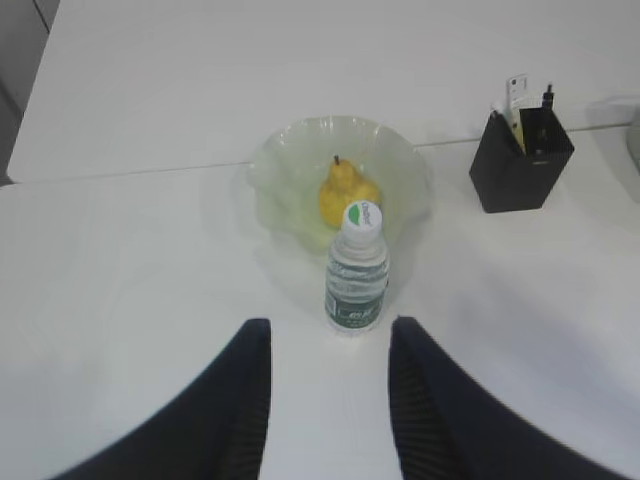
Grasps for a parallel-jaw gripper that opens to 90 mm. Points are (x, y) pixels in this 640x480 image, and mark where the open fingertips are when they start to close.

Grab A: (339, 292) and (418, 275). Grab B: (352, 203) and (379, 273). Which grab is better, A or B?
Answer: B

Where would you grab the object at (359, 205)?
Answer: [[321, 253], [402, 232]]

